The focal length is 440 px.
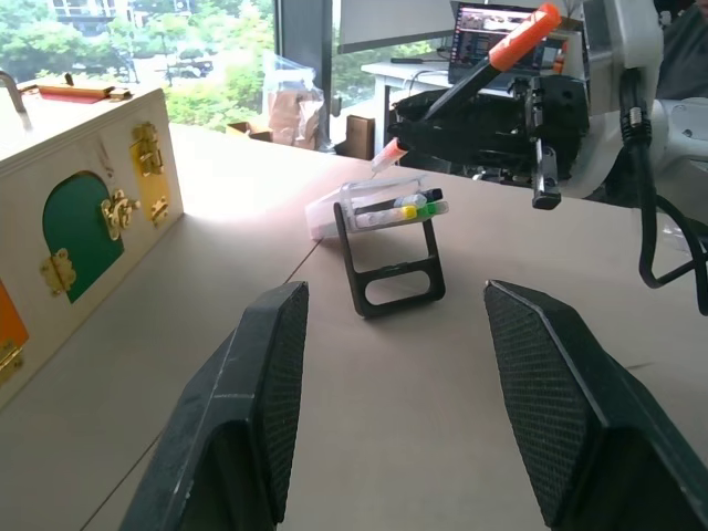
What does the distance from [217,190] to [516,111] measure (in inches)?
14.60

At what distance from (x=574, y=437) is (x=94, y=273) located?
34.8 centimetres

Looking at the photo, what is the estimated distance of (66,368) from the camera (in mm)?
278

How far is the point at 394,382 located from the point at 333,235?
17.5 centimetres

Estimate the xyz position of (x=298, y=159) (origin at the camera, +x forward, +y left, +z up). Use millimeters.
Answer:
(587, 80, 146)

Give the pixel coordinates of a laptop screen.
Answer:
(492,28)

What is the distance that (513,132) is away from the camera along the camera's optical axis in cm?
22.9

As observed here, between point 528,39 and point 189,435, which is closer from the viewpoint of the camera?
point 189,435

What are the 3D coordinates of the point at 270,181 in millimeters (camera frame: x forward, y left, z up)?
(529, 106, 105)

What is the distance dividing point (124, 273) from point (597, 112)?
35.7 centimetres

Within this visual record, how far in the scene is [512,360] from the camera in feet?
0.287

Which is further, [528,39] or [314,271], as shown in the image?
[314,271]

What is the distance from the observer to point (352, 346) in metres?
0.309

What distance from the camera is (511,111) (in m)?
0.229

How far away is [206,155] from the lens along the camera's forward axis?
0.595m

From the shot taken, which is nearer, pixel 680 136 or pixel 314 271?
pixel 680 136

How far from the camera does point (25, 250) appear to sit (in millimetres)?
255

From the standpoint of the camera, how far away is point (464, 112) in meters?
0.235
